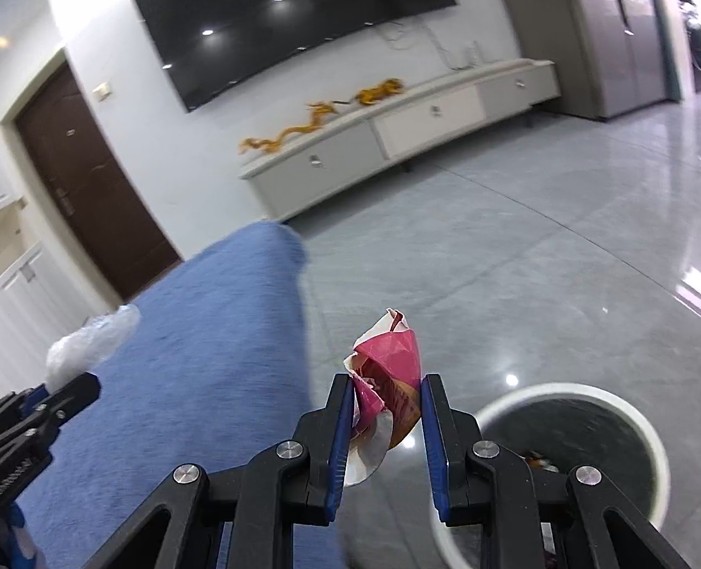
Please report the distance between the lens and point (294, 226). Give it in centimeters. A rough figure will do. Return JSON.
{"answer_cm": 179}
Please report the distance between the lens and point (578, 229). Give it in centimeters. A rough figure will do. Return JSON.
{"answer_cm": 86}
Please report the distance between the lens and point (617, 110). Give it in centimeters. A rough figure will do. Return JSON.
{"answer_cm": 128}
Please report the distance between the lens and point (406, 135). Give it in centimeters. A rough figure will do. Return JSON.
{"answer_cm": 152}
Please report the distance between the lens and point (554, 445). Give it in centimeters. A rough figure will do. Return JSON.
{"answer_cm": 36}
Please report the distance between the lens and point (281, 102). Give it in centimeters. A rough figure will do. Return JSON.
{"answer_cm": 155}
